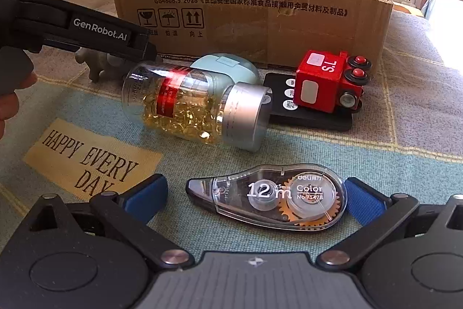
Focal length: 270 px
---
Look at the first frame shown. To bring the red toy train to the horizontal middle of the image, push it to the left.
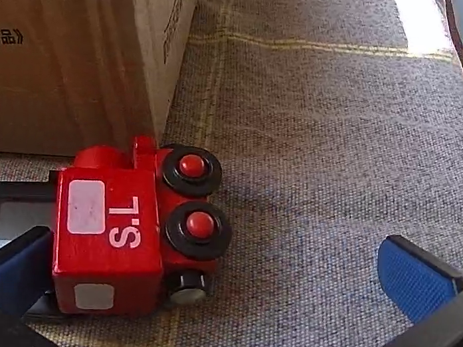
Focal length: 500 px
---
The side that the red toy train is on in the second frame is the left.
